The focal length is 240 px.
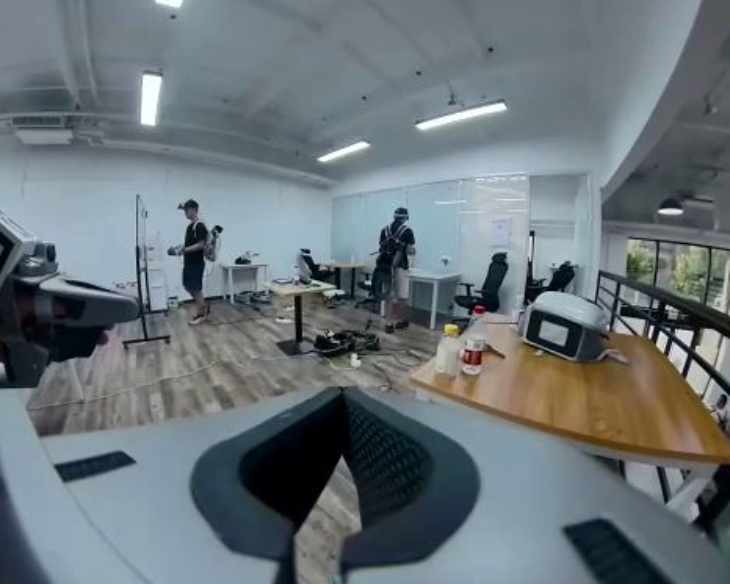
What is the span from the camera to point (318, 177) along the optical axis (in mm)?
5173

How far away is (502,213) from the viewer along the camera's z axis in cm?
340.6

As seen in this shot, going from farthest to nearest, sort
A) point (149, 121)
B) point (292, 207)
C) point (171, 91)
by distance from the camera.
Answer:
1. point (292, 207)
2. point (171, 91)
3. point (149, 121)

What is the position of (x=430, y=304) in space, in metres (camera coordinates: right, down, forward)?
(1.232, 0.245, 4.450)

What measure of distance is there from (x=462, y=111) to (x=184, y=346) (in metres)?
4.40

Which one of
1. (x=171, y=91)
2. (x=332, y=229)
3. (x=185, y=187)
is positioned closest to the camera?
(x=171, y=91)

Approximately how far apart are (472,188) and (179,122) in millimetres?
4927

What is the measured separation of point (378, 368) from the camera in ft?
7.57

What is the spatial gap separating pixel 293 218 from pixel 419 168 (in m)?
3.02

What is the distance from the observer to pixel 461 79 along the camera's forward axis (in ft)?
8.15

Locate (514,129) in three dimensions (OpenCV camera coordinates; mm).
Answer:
(2431, -2522, 2947)

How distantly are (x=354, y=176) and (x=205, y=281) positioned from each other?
4.07 m

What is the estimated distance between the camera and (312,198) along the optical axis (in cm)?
553.8

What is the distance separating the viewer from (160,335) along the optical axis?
2.46 meters

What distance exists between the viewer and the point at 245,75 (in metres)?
2.47

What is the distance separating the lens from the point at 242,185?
14.063ft

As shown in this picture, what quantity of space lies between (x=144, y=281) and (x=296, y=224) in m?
3.41

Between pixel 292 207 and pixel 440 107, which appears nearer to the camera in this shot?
pixel 440 107

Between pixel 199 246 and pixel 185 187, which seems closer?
pixel 199 246

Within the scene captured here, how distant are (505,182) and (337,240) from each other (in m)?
3.92

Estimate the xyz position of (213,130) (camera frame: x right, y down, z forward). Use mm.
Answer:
(-2584, -2750, 3074)

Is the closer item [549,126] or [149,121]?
[149,121]

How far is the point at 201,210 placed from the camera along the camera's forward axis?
3797 millimetres
